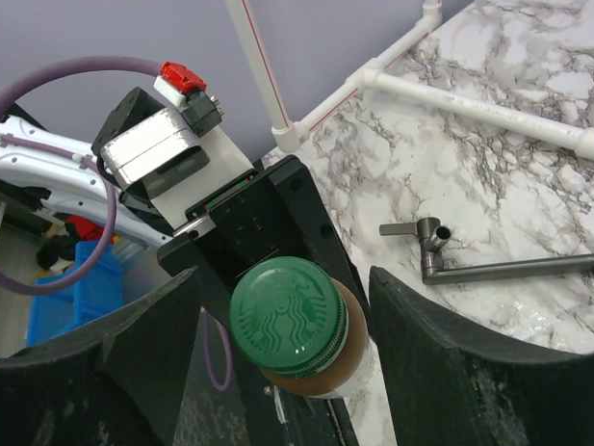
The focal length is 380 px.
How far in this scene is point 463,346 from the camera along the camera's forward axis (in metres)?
0.072

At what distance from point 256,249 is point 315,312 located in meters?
0.114

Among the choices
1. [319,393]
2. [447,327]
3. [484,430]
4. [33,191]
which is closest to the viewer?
[484,430]

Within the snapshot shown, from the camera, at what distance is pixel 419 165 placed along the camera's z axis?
0.567 metres

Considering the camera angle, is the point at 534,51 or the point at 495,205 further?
the point at 534,51

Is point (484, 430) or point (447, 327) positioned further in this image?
point (447, 327)

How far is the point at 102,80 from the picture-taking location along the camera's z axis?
1.962 feet

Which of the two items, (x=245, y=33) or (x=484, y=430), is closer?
(x=484, y=430)

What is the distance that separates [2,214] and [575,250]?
2948mm

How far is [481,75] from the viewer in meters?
0.578

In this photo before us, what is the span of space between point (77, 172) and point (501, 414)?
40.1 cm

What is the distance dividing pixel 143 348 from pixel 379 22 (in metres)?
0.733

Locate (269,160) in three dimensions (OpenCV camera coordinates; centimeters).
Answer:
(-5.7, -12.7, 77.0)

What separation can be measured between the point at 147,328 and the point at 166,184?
0.121 meters

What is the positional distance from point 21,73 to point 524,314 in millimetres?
742

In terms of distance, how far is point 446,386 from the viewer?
0.225 ft

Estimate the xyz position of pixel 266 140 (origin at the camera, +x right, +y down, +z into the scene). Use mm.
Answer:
(-64, -171, 784)

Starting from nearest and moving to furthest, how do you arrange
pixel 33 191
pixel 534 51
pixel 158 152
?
1. pixel 158 152
2. pixel 33 191
3. pixel 534 51

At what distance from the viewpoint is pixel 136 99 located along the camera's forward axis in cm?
24.3

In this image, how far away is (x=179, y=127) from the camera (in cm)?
17.5

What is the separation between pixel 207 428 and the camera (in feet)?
1.820

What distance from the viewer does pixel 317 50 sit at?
2.238ft

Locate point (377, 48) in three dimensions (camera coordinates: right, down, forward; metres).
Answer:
(0.154, -0.332, 0.716)
